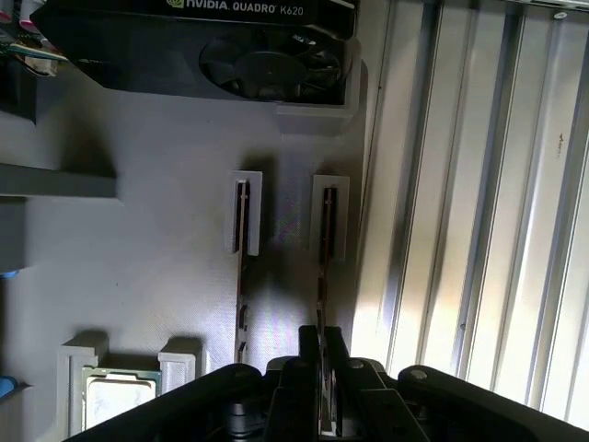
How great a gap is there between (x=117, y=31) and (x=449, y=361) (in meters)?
0.196

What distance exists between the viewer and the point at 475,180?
176 mm

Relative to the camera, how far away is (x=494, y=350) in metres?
0.182

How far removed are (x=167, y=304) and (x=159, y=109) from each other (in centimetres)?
9.2

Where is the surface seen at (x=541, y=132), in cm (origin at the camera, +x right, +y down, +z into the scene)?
(11.9, -4.5, 17.4)

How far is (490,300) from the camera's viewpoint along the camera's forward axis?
18.0cm

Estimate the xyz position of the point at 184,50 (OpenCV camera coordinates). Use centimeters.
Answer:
(-3.4, -5.4, 11.2)

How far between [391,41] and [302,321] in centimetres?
14.0

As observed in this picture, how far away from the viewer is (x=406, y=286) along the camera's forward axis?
0.179 meters

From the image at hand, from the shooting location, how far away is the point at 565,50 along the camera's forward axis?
6.73 inches

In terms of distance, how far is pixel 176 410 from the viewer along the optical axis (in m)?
0.087

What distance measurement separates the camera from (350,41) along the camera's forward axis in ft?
0.341

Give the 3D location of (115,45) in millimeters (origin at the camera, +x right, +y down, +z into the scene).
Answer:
(-55, -55, 110)

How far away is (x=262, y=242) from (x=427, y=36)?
125mm

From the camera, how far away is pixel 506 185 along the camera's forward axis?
17.6cm

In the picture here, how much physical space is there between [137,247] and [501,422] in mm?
156

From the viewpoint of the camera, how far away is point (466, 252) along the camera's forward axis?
0.178 meters

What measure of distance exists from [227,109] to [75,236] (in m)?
0.095
